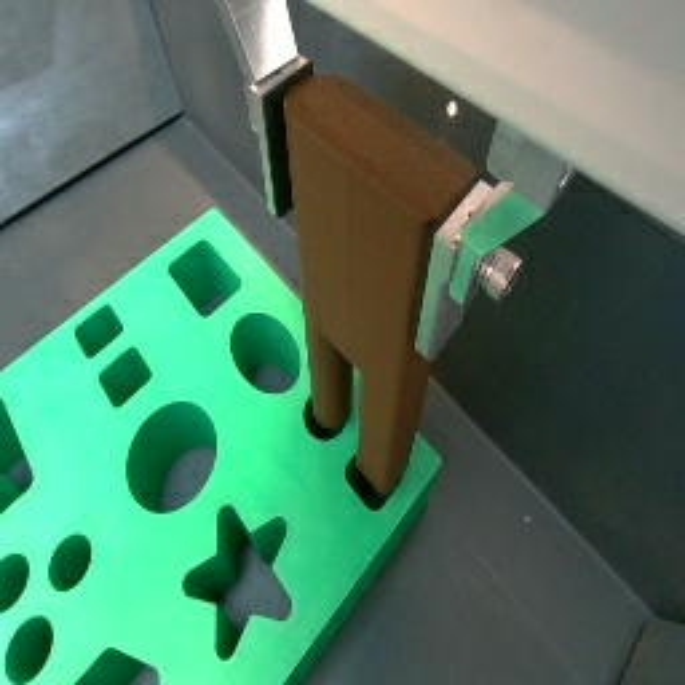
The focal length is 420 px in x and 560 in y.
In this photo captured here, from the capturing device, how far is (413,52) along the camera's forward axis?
8.2 cm

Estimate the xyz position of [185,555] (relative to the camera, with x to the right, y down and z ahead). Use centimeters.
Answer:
(-7.9, 8.5, 22.1)

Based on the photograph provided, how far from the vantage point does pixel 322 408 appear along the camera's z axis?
23.2cm

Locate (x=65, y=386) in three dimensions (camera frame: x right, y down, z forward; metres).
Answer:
(-0.175, 0.022, 0.269)

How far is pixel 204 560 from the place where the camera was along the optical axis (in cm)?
22.0

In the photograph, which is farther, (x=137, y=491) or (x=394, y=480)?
(x=137, y=491)

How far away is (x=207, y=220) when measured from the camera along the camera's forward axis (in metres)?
0.333

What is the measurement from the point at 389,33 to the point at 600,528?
0.268m

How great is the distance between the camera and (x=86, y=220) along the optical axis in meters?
0.410

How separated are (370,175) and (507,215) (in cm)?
3.7

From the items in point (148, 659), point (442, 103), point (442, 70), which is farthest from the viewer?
point (442, 103)

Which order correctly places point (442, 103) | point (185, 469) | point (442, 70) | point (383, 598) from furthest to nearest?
1. point (185, 469)
2. point (383, 598)
3. point (442, 103)
4. point (442, 70)

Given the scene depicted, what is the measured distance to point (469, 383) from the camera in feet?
0.981

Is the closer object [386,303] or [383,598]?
[386,303]

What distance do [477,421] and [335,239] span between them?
20.7 centimetres

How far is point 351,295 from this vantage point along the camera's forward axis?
0.489ft

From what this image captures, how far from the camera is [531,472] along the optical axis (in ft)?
0.930

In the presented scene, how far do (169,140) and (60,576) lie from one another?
1.170ft

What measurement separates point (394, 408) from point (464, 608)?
144 mm

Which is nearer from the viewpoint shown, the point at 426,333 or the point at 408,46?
the point at 408,46

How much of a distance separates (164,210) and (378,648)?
348mm

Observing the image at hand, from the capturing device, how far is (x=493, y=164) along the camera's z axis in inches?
3.90

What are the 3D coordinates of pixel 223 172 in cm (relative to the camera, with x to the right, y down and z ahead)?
(-11.6, -13.3, 43.5)
